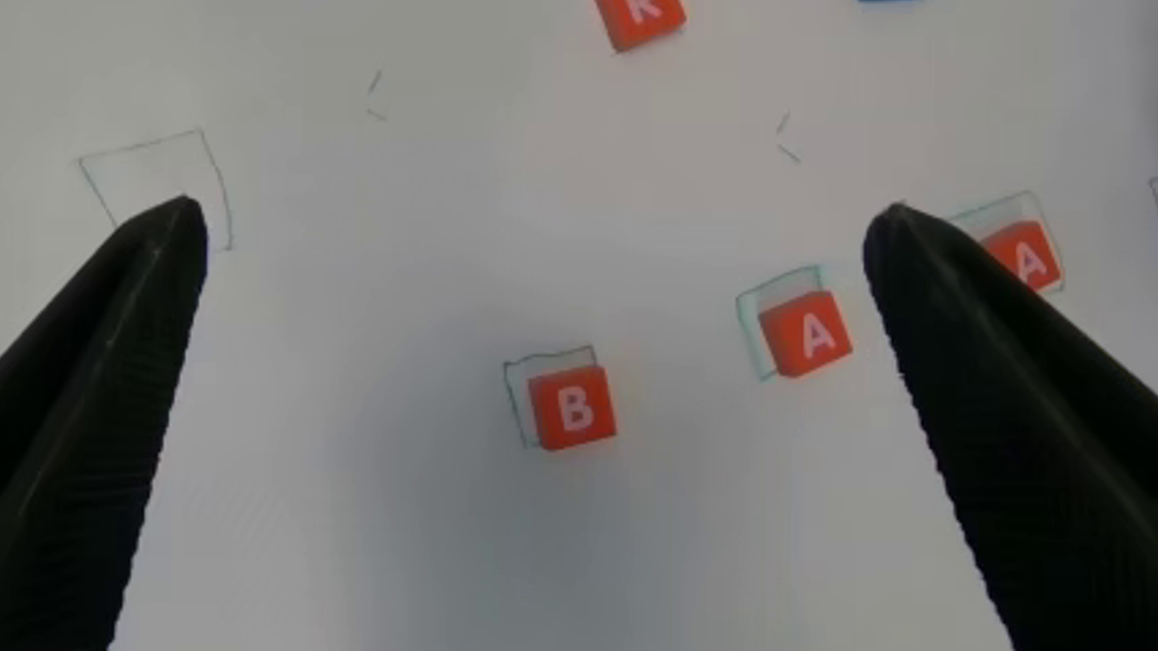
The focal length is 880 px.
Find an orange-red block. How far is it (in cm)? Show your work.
Location: (799, 322)
Endpoints: (769, 349), (840, 320)
Apparent size = sqrt((840 - 769)**2 + (349 - 320)**2) = 77 px
Physical size ~ 3.3 cm
Distance from the camera = focal length * physical size / apparent size = 880 * 3.3 / 77 = 37.7 cm
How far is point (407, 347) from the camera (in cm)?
36.4
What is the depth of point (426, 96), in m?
0.371
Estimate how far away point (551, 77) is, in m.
0.381
